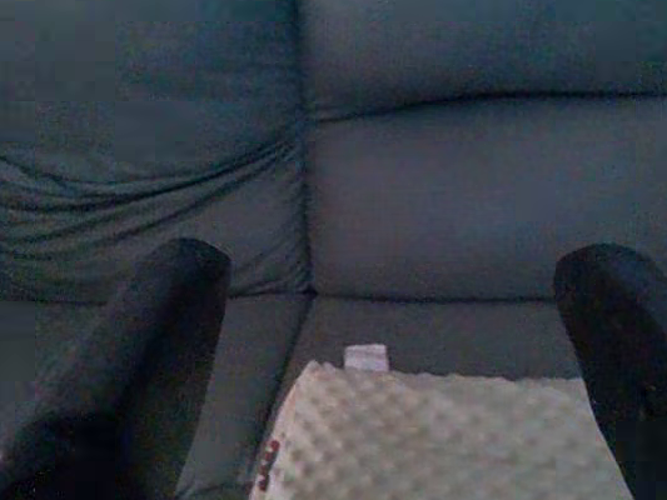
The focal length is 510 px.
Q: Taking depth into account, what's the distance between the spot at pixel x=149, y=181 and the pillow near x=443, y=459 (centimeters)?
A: 50.6 centimeters
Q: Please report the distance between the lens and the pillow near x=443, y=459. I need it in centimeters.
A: 38.7 centimeters
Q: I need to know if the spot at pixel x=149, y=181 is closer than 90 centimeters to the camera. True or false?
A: true
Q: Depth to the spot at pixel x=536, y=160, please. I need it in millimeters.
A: 625 millimeters
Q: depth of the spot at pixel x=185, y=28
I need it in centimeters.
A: 60.2 centimeters
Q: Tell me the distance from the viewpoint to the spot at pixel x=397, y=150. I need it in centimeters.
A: 66.6 centimeters
